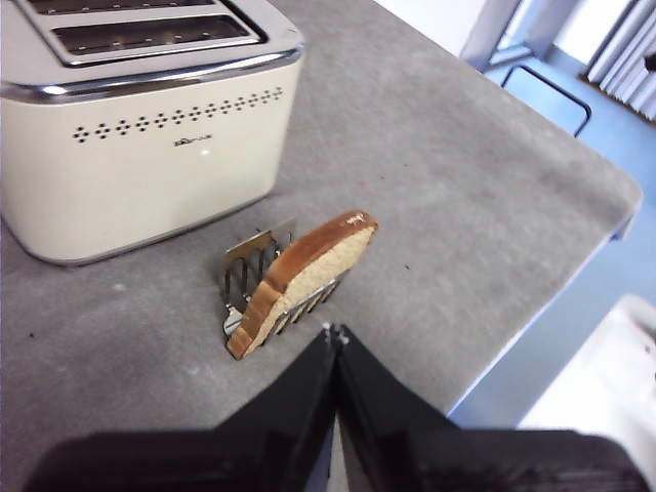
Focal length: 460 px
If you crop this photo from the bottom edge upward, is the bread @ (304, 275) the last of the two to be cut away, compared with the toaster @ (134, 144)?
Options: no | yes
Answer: no
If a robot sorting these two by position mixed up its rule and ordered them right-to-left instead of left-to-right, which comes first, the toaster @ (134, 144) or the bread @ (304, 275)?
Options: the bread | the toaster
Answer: the bread
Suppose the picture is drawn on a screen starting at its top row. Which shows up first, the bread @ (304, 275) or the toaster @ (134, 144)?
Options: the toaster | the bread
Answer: the toaster
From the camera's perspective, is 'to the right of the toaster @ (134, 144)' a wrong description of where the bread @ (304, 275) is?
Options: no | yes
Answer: no
